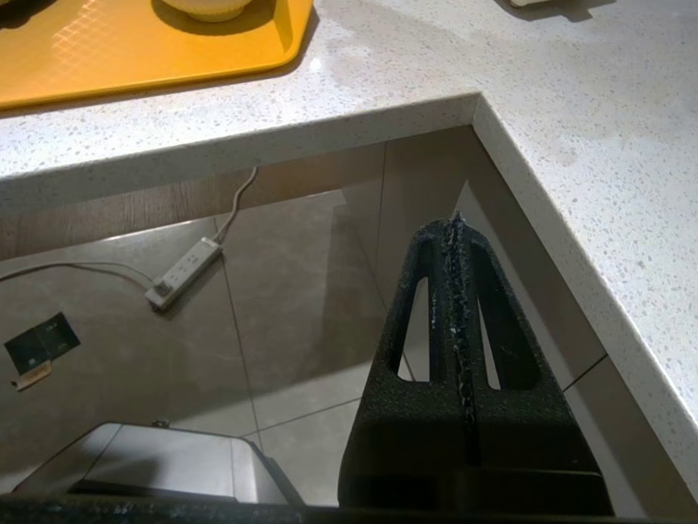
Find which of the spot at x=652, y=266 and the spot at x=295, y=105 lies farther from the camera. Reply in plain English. The spot at x=295, y=105 is the farther one.
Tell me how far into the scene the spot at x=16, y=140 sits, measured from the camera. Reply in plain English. Its depth is about 36.6 cm.
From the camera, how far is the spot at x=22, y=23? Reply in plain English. Roughly 45.1 cm from the viewpoint.
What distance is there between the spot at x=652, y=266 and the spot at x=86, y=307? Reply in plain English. Roughly 123.1 cm in a straight line.
